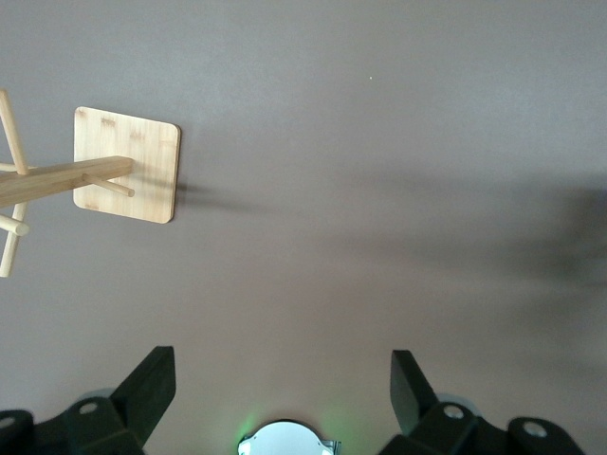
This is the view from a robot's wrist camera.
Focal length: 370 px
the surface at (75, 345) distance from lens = 68.3cm
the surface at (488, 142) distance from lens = 56.4cm
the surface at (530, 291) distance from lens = 62.9cm
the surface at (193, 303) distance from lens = 65.2cm
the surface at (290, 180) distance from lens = 58.8cm
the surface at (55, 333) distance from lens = 67.7cm
